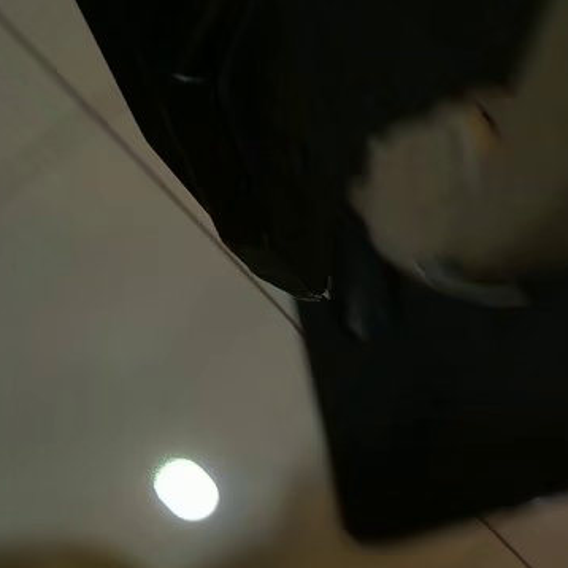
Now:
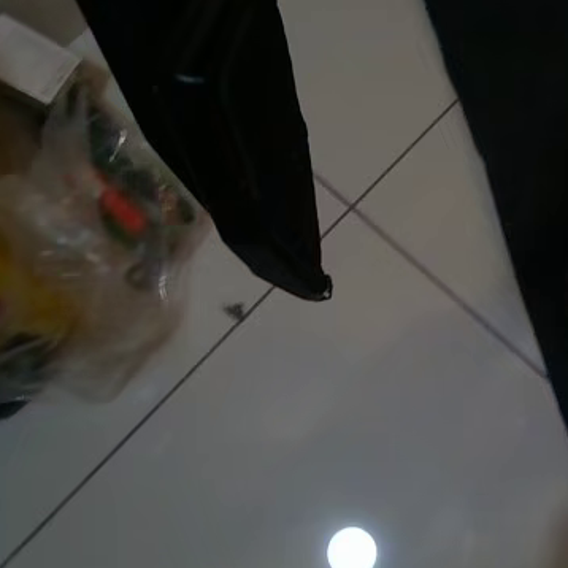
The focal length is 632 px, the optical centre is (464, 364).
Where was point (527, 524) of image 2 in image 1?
[258, 473]
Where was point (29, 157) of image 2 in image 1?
out of view
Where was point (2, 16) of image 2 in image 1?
out of view
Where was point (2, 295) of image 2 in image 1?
out of view
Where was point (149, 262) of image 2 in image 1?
out of view
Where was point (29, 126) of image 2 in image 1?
out of view
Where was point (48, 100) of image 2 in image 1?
out of view
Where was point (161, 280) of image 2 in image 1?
out of view
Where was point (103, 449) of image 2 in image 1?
out of view
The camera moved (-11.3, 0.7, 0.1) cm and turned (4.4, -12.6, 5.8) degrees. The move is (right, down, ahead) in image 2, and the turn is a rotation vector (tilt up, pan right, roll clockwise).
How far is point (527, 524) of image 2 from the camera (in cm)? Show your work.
In image 1: (258, 473)
Lens distortion: small
Corrected for the turn = (258, 473) rotated by (-4.4, 12.6, -5.8) degrees = (415, 531)
Shift in x = 415 - 527 = -112 px
Pixels from centre = 415 - 464 = -49 px
Depth = (focal length * move right - pixels from centre * move ahead) / shift = (632 * (-11.3) - (-49) * 0.1) / (-112) = (-7141.6 - (-4.9)) / (-112) = -7136.7 / (-112) = 63.7 cm
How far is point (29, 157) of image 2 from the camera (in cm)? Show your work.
In image 1: out of view, so can't triangulate
Depth by eye: about 57.9 cm
